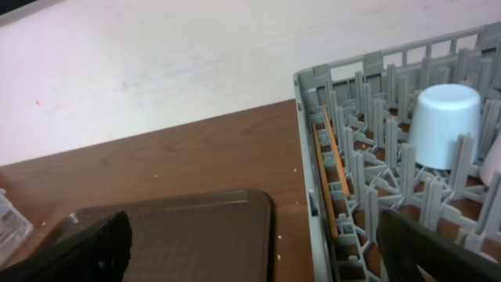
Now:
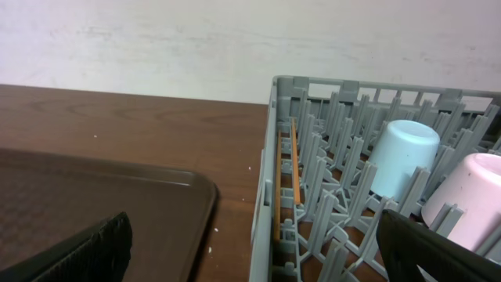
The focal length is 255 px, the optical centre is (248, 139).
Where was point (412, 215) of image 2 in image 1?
[470, 177]
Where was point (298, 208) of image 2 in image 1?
[349, 200]
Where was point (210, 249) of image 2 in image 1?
[279, 256]
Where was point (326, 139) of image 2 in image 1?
[362, 118]
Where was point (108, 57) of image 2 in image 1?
[144, 102]
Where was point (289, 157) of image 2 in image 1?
[329, 148]
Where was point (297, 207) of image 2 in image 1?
[348, 198]
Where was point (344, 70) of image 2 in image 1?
[363, 41]
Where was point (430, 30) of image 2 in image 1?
out of view
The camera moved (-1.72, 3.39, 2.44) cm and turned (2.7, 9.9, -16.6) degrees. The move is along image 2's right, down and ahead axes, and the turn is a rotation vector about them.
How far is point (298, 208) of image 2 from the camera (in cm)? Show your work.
In image 1: (349, 200)
Lens distortion: small
With the camera's turn undone = (349, 200) rotated by (-2.7, -9.9, 16.6) degrees = (280, 229)
Disparity in y = 229 - 208 = 21 px
Pixels from centre = 229 - 139 = 90 px
Depth = (focal length * move down - pixels from centre * move ahead) / disparity = (255 * 3.39 - 90 * 2.44) / 21 = (864.45 - 219.6) / 21 = 644.85 / 21 = 30.7 cm
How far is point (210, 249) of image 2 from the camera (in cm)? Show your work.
In image 1: (279, 256)
Lens distortion: small
With the camera's turn undone = (279, 256) rotated by (-2.7, -9.9, 16.6) degrees = (198, 269)
Disparity in y = 269 - 249 = 20 px
Pixels from centre = 269 - 139 = 130 px
Depth = (focal length * move down - pixels from centre * move ahead) / disparity = (255 * 3.39 - 130 * 2.44) / 20 = (864.45 - 317.2) / 20 = 547.25 / 20 = 27.4 cm
